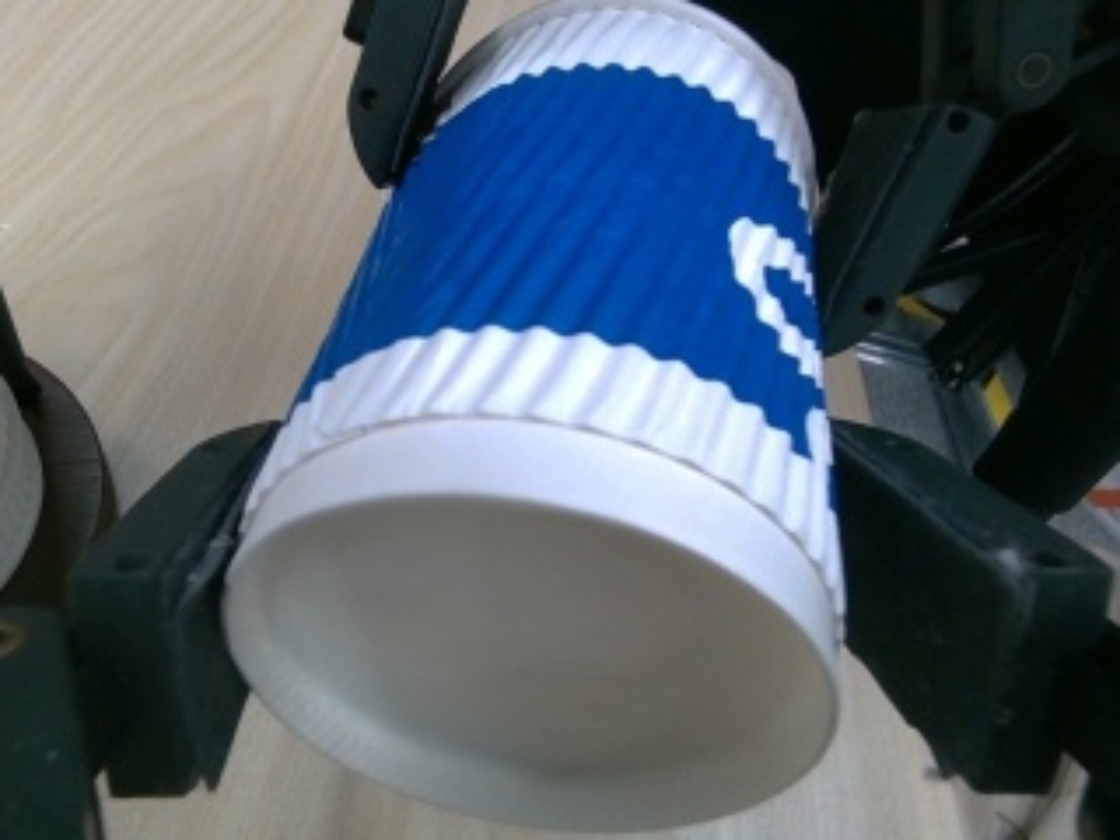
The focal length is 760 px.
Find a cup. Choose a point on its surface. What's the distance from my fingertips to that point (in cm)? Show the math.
Where the fingertips would meet: at (541, 471), depth: about 11.4 cm
Cup: at (533, 596), depth: about 6.7 cm
Forward = object depth - fingertip depth = 6.7 - 11.4 = -4.7 cm
Right of the fingertips: about -0.5 cm
Down from the fingertips: about 0.8 cm
Straight-line distance = sqrt(forward^2 + right^2 + down^2) = sqrt((-4.7)^2 + (-0.5)^2 + 0.8^2) = 4.8 cm
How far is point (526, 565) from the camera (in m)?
0.064
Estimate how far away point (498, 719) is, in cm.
8.1
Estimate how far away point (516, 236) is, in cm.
7.6
